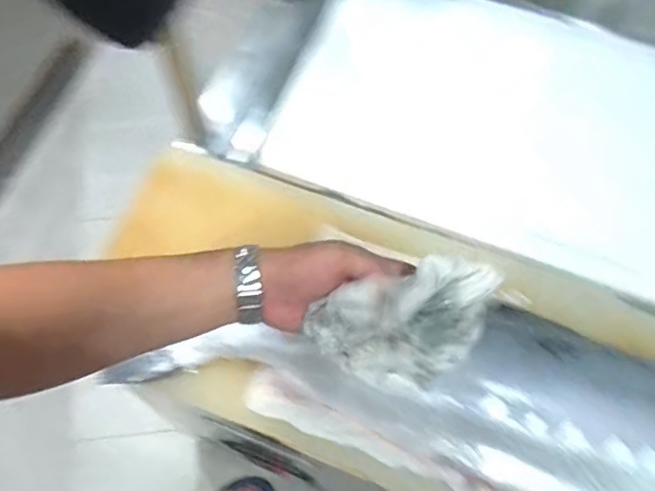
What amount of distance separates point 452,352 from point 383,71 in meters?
0.526

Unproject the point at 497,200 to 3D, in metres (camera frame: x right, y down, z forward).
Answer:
(0.245, -0.065, 0.880)

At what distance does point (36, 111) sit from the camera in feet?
5.354

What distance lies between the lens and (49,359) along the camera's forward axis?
1.373 feet

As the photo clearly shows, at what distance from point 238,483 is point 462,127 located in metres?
0.936

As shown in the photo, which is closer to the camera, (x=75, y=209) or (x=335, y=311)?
(x=335, y=311)

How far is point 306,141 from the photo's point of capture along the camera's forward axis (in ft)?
2.724

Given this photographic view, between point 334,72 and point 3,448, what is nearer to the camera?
point 334,72

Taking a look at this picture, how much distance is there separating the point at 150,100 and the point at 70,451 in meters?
0.948

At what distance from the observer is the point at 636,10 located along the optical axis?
1568mm

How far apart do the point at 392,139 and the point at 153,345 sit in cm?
52.6

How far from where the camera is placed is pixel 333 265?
0.446 m

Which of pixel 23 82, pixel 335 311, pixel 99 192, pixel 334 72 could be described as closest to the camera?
pixel 335 311

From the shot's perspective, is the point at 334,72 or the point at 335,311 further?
the point at 334,72

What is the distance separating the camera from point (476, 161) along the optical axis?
0.887m

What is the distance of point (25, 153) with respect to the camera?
166.3 centimetres

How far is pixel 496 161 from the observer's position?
0.890 m

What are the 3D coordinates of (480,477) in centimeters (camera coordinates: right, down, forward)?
(14.9, 22.7, 59.6)

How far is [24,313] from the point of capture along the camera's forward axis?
0.403m

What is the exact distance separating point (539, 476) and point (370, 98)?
0.531 m

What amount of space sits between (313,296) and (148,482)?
112.8 cm

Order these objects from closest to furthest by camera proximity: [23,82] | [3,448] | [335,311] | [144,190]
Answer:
[335,311]
[144,190]
[3,448]
[23,82]

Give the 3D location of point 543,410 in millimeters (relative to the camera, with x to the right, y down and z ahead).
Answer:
(209, 160, 593)
